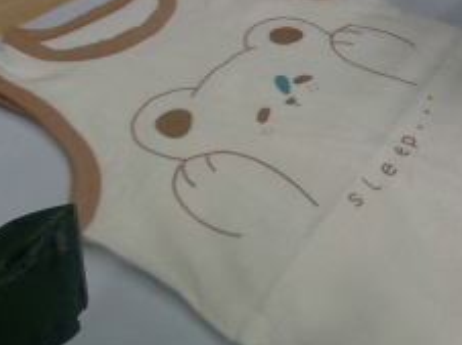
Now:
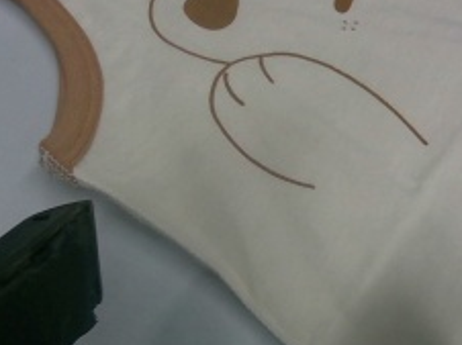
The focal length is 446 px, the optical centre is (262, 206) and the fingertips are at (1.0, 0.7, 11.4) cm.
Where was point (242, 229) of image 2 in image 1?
[194, 264]
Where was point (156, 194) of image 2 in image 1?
[138, 245]
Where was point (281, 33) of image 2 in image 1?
[220, 138]
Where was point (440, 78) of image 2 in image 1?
[327, 163]
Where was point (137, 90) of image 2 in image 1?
[124, 180]
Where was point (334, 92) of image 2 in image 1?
[256, 175]
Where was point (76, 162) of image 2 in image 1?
[85, 227]
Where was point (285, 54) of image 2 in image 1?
[223, 152]
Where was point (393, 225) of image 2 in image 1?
[292, 258]
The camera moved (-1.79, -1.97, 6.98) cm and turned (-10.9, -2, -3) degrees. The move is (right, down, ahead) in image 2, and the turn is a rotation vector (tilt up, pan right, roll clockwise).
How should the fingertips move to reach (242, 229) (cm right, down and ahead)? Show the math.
Same point in image 1: (194, 264)
Lens distortion: small
Without the rotation = (194, 264) rotated by (10.9, 2, 3) degrees = (210, 176)
Disparity in y = 176 − 229 = -53 px
Pixels from centre = 176 − 206 = -30 px
Depth = (focal length × move down − pixels from centre × move ahead) ÷ disparity = (446 × (-1.97) − (-30) × 6.98) ÷ (-53) = (-878.62 − (-209.4)) ÷ (-53) = -669.22 ÷ (-53) = 12.6 cm
Right of the camera = (x − centre x) × depth ÷ focal length = (242 − 262) × 12.6 ÷ 446 = -0.6 cm
Down from the camera = (y − centre y) × depth ÷ focal length = (229 − 206) × 12.6 ÷ 446 = 0.6 cm
Offset = (right, down, depth) − fingertips = (-0.6, 0.6, 12.6) − (1.0, 0.7, 11.4) = (-1.6, -0.1, 1.2) cm
Is that point where the fingertips would close? maybe
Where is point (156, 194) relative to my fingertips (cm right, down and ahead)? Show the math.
Same point in image 1: (138, 245)
Lens distortion: small
Without the rotation = (138, 245) rotated by (10.9, 2, 3) degrees = (155, 154)
Disparity in y = 154 − 194 = -40 px
Pixels from centre = 154 − 206 = -52 px
Depth = (focal length × move down − pixels from centre × move ahead) ÷ disparity = (446 × (-1.97) − (-52) × 6.98) ÷ (-40) = (-878.62 − (-362.96)) ÷ (-40) = -515.66 ÷ (-40) = 12.9 cm
Right of the camera = (x − centre x) × depth ÷ focal length = (156 − 262) × 12.9 ÷ 446 = -3.1 cm
Down from the camera = (y − centre y) × depth ÷ focal length = (194 − 206) × 12.9 ÷ 446 = -0.3 cm
Offset = (right, down, depth) − fingertips = (-3.1, -0.3, 12.9) − (1.0, 0.7, 11.4) = (-4.1, -1.0, 1.5) cm
Is that point where the fingertips would close? no
